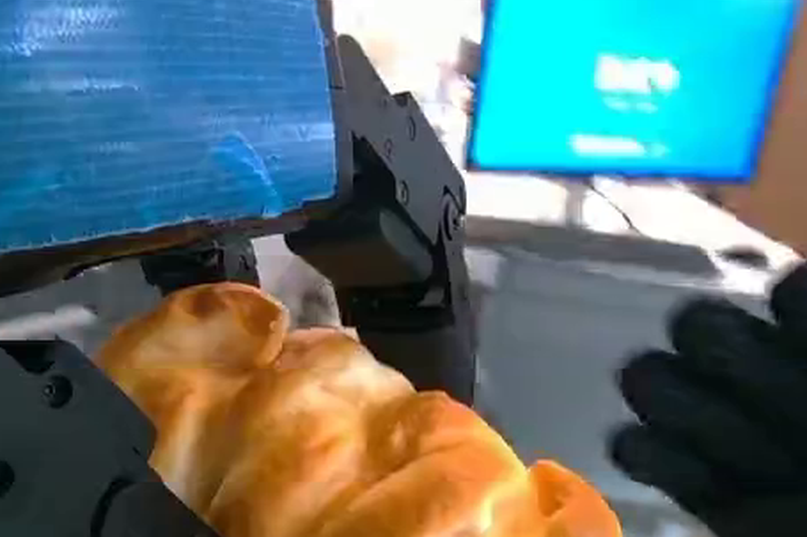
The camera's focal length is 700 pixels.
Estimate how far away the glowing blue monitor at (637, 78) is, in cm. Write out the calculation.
Real size ≈ 49.7 cm
Opposite edges: (484, 61), (774, 94)
Size in pixels = √((774 − 484)² + (94 − 61)²) = 292 px
Depth = focal length × real size / size in pixels = 700 × 49.7 / 292 = 119.1 cm
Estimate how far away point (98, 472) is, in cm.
8.4
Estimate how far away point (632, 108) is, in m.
1.17
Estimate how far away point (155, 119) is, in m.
0.07
